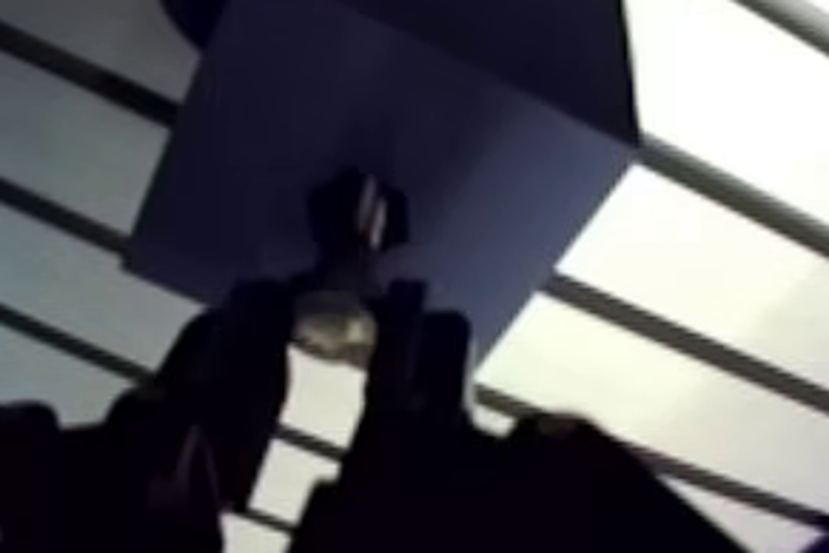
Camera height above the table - 22.6 centimetres
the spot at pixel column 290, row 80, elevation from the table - 7.0 centimetres
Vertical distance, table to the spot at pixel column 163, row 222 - 7.1 centimetres
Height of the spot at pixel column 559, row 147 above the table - 7.0 centimetres
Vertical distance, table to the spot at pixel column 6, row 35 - 0.0 centimetres
